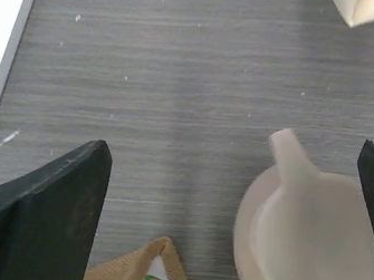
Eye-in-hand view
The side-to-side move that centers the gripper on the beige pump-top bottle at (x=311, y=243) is 0.03 m to the right.
